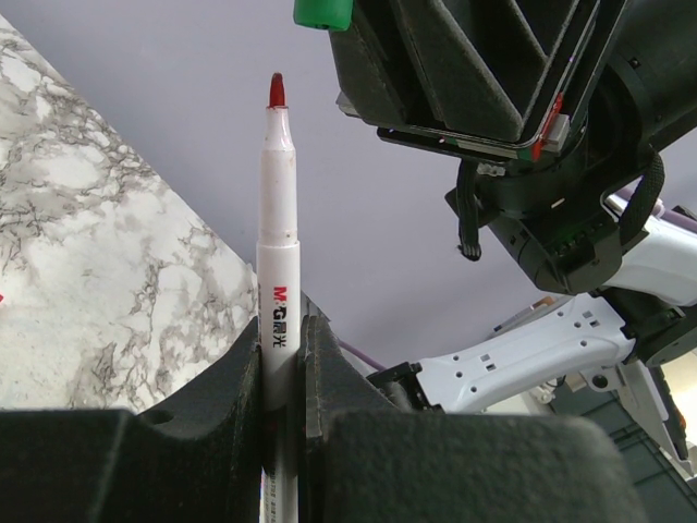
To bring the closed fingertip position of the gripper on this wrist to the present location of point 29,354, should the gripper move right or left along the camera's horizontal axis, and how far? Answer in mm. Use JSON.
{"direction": "left", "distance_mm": 188}

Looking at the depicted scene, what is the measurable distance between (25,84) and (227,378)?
521 millimetres

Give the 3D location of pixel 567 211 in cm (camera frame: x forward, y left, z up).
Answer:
(25.9, -11.5, 2.6)

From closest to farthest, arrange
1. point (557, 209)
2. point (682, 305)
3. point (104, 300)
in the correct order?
point (557, 209) → point (104, 300) → point (682, 305)

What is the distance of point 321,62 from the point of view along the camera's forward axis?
0.598 m

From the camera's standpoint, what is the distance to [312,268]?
0.738 meters

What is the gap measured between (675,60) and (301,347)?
204 millimetres

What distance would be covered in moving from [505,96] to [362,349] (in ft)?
2.392

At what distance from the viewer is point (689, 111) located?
23.6 centimetres

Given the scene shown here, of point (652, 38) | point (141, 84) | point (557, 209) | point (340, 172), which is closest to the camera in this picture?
point (652, 38)

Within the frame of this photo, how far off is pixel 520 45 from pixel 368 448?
127mm

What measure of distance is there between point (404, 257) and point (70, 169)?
478mm

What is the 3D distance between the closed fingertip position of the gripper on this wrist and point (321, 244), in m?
0.575

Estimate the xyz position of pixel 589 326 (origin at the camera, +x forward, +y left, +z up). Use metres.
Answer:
(0.457, -0.224, -0.061)

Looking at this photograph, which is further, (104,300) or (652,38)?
(104,300)

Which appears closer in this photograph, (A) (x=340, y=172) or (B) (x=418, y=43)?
(B) (x=418, y=43)

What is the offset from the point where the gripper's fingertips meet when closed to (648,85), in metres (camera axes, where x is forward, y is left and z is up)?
(0.063, -0.147, 0.095)

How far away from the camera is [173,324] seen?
0.442 m

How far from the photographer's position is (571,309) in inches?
18.54

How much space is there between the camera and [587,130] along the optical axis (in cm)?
23.3

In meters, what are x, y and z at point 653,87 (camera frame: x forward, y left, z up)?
(0.211, -0.129, 0.074)

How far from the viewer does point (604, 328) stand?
1.485 ft

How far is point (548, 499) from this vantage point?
0.032 m

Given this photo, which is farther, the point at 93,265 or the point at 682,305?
the point at 682,305

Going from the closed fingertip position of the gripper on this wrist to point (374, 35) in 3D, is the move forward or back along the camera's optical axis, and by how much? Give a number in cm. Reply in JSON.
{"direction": "back", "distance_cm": 3.4}

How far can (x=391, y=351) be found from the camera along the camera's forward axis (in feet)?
2.728

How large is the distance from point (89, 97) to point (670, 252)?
2.091 feet
